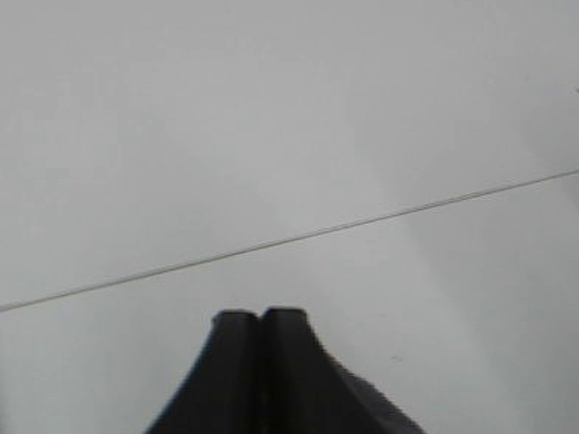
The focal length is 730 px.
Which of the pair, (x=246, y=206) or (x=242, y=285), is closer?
(x=242, y=285)

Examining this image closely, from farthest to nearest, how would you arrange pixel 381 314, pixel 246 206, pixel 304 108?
pixel 304 108 > pixel 246 206 > pixel 381 314

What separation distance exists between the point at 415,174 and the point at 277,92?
0.167 metres

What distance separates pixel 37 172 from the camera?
66.4cm

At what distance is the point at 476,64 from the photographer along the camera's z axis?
79.2 centimetres

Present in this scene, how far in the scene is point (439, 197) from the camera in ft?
2.219

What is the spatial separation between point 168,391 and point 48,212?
0.203 meters

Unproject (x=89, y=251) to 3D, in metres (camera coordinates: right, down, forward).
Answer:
(-0.170, 0.029, 0.617)

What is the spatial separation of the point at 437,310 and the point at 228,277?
0.172 m

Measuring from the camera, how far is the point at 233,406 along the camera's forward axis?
0.088m

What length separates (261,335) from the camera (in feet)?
0.356

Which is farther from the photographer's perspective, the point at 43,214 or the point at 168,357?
the point at 43,214

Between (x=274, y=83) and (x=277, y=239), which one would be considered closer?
(x=277, y=239)

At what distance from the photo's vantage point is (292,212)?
25.81 inches

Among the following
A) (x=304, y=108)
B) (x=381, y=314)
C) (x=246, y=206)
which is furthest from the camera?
(x=304, y=108)

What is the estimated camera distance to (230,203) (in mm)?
657

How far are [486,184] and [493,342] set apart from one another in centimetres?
16.3

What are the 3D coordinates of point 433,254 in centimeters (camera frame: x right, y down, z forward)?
(12.3, 3.1, 63.7)

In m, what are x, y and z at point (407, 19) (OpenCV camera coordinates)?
(0.135, -0.226, 0.832)

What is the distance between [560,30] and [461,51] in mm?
125

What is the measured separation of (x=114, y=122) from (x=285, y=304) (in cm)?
25.9

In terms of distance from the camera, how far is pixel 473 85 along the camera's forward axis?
770mm

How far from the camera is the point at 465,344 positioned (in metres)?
0.587
